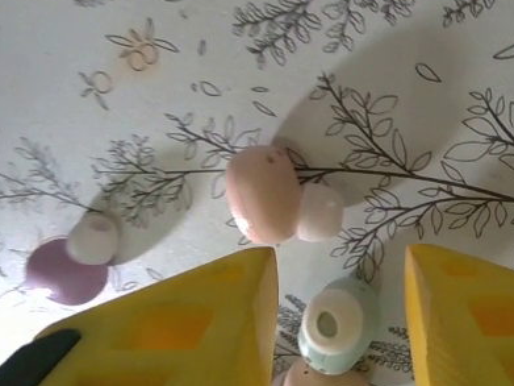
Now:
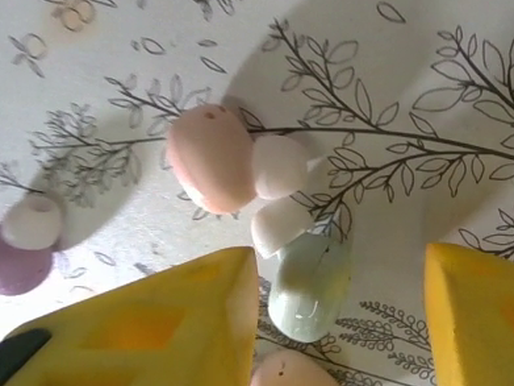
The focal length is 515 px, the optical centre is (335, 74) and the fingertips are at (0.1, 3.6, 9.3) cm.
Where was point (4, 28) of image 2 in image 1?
[75, 64]
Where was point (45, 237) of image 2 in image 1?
[103, 253]
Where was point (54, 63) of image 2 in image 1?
[118, 98]
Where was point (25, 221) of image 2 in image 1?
[86, 239]
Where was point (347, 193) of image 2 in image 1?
[381, 228]
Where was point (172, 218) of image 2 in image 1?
[219, 242]
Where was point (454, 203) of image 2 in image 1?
[478, 243]
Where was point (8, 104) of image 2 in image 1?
[74, 132]
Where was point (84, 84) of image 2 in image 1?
[145, 119]
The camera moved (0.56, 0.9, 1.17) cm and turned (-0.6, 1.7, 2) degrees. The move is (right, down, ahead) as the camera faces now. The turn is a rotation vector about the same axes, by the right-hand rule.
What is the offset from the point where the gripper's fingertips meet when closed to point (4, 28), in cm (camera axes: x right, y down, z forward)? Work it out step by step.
Match in image 1: (75, 64)
Lens distortion: small
Without the rotation = (75, 64) rotated by (0.6, -1.7, -2) degrees = (55, 68)
Shift in x = 55 - 4 = 51 px
Pixels from centre = 55 - 335 = -280 px
Depth = (focal length * move right - pixels from centre * move ahead) / shift = (515 * 0.56 - (-280) * 1.17) / 51 = (288.4 - (-327.6)) / 51 = 616 / 51 = 12.1 cm
Right of the camera = (x - centre x) * depth / focal length = (4 - 335) * 12.1 / 515 = -7.8 cm
Down from the camera = (y - centre y) * depth / focal length = (28 - 74) * 12.1 / 515 = -1.1 cm
From the fingertips = (right, down, depth) - fingertips = (-7.8, -1.1, 12.1) - (0.1, 3.6, 9.3) = (-7.9, -4.7, 2.8) cm
Between the fingers? no
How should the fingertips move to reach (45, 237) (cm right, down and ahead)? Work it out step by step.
Match in image 1: (103, 253)
Lens distortion: small
Without the rotation = (103, 253) rotated by (0.6, -1.7, -2) degrees = (92, 258)
Shift in x = 92 - 45 = 47 px
Pixels from centre = 92 - 335 = -243 px
Depth = (focal length * move right - pixels from centre * move ahead) / shift = (515 * 0.56 - (-243) * 1.17) / 47 = (288.4 - (-284.31)) / 47 = 572.71 / 47 = 12.2 cm
Right of the camera = (x - centre x) * depth / focal length = (45 - 335) * 12.2 / 515 = -6.9 cm
Down from the camera = (y - centre y) * depth / focal length = (237 - 74) * 12.2 / 515 = 3.9 cm
From the fingertips = (right, down, depth) - fingertips = (-6.9, 3.9, 12.2) - (0.1, 3.6, 9.3) = (-7.0, 0.3, 2.9) cm
Between the fingers? no
